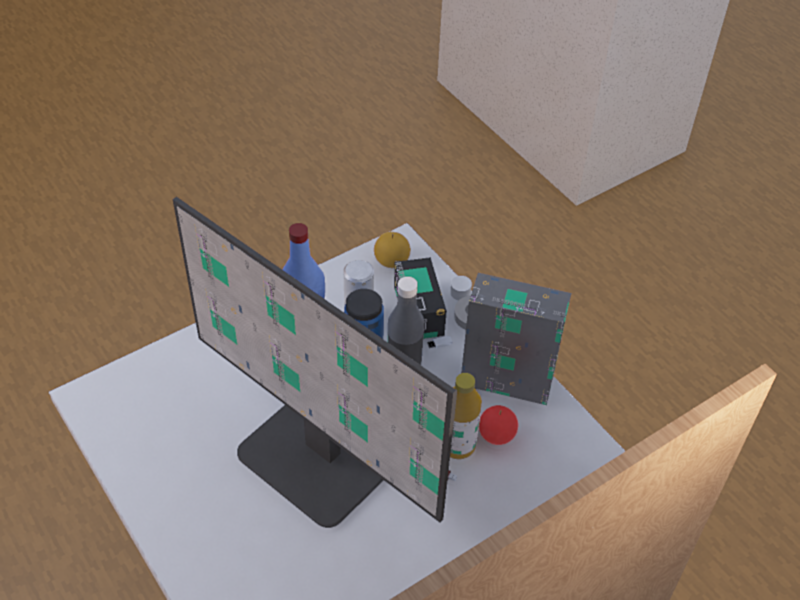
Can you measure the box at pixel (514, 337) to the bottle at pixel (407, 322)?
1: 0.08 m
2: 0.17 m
2

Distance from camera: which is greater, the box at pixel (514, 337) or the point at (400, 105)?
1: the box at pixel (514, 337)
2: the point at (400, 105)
2

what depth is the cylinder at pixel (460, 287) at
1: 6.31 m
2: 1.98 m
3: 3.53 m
2

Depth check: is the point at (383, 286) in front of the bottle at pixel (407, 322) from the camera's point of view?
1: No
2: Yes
1

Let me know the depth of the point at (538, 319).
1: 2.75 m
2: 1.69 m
2

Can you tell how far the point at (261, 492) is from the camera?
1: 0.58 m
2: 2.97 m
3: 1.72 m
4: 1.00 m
3

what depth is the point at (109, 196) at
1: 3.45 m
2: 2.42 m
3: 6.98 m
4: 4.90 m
1

